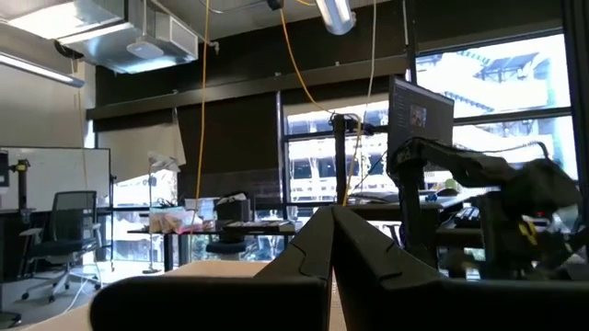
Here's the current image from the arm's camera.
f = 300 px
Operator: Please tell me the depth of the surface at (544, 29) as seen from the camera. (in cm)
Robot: 282.6 cm.
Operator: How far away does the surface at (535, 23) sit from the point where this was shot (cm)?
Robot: 283.4 cm.
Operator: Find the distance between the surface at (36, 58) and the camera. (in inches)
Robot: 135.7 in.
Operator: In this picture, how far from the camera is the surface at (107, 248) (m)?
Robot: 3.696 m.
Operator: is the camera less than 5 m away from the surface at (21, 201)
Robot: Yep.
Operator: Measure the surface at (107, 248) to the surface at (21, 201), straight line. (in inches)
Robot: 40.1 in.
